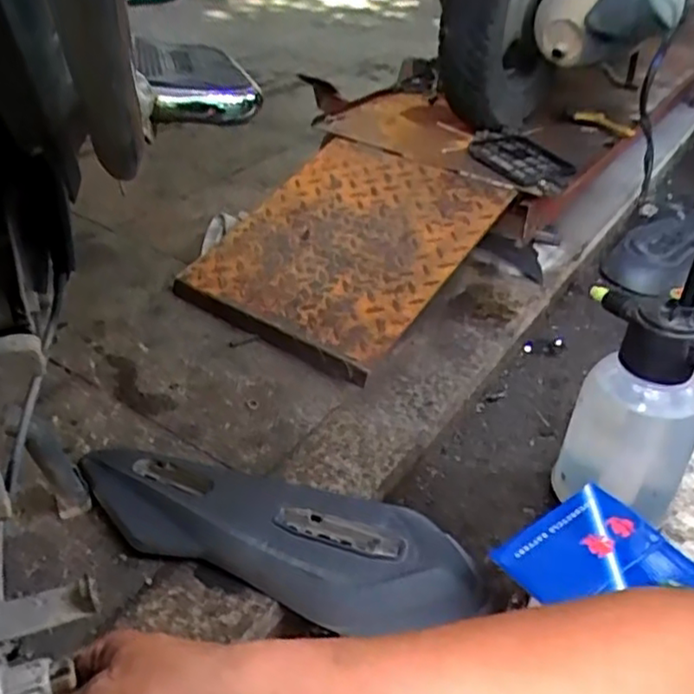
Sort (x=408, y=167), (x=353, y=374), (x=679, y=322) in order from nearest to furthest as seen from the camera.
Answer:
(x=679, y=322), (x=353, y=374), (x=408, y=167)

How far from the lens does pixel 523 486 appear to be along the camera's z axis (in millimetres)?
812

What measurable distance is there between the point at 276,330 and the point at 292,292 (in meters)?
0.076

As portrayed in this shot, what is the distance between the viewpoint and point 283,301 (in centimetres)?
95.3

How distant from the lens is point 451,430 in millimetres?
874

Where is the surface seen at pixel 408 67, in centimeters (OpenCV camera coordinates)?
(14.3, -65.5, 155.8)

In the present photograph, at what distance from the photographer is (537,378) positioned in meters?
0.983

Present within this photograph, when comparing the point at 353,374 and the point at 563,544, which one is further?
the point at 353,374

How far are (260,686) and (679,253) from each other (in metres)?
1.142

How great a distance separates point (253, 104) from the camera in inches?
17.09

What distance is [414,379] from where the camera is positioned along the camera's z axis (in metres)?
0.893

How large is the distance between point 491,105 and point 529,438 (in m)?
0.602

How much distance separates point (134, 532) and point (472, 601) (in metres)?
0.338

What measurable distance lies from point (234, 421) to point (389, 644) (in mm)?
504

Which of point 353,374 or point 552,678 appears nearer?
point 552,678

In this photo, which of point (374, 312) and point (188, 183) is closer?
point (374, 312)

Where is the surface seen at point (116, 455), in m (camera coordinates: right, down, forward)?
(-0.255, 0.120, 0.736)

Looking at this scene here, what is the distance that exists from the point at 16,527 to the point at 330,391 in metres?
0.383

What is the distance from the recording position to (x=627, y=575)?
0.614m

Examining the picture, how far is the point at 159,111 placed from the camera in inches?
15.42

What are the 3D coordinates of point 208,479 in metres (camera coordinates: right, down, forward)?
(-0.148, 0.143, 0.715)

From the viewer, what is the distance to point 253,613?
615 millimetres

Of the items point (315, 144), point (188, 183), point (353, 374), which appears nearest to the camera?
point (353, 374)
